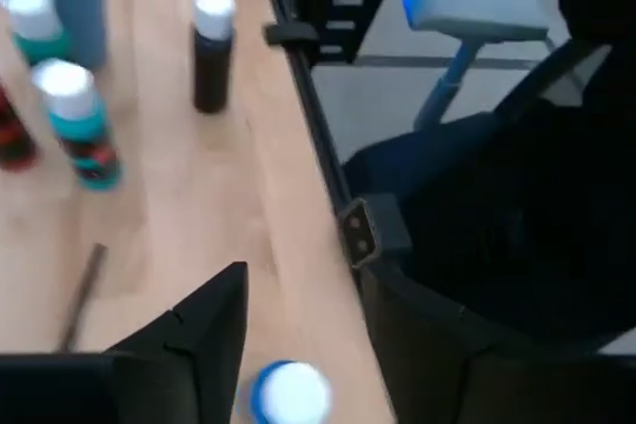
Q: In a frame centered on the black bottle at <217, 45> with image x pointing right, is the x coordinate of the blue bottle at <63, 80> positive or negative?
A: Negative.
Q: If the blue bottle at <63, 80> were pushed sideways until it fit snugly against the black bottle at <217, 45>, which way would it travel in the photo, left or right?
A: Right.
